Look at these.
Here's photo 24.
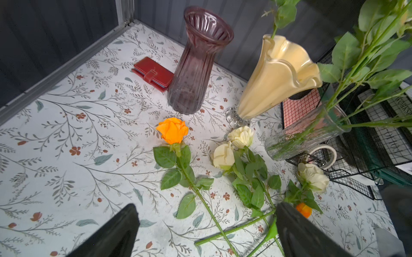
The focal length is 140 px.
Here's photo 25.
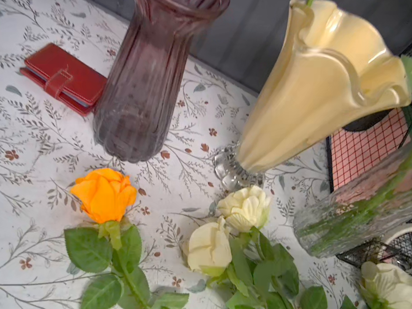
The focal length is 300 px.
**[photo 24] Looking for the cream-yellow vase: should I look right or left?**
right

